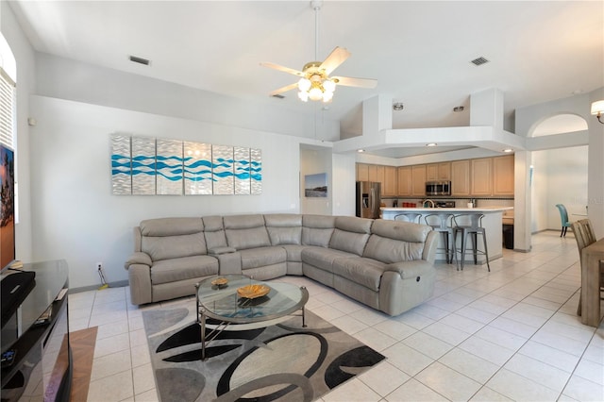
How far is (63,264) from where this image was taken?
227 cm

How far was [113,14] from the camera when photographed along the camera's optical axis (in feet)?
9.21

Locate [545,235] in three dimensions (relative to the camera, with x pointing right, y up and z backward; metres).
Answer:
(7.78, -1.10, -8.18)

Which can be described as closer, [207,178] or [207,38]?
[207,38]

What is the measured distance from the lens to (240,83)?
4.51 meters

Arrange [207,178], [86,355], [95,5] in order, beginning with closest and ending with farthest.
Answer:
[86,355] < [95,5] < [207,178]

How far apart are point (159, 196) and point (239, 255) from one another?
67.9 inches

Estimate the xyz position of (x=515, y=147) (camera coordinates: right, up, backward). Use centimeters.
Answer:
(460, 115, -552)

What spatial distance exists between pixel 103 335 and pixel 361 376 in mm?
2476

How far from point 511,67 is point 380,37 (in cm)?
239

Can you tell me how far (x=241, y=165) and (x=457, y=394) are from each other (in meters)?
4.44

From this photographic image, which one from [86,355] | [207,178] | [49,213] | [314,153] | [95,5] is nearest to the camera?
[86,355]

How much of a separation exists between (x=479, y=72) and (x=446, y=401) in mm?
4559

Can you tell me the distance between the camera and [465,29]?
3.03 metres

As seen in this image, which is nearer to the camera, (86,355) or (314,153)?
(86,355)

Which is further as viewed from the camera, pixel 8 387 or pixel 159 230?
pixel 159 230

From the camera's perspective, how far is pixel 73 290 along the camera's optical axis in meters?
3.59

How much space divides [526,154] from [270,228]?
6.02m

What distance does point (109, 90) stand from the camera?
4000 mm

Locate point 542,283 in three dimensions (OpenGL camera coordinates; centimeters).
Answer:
(364, -125, -389)

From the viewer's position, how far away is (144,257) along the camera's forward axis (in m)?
3.28

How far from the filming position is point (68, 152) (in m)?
3.56

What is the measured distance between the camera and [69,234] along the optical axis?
356 centimetres
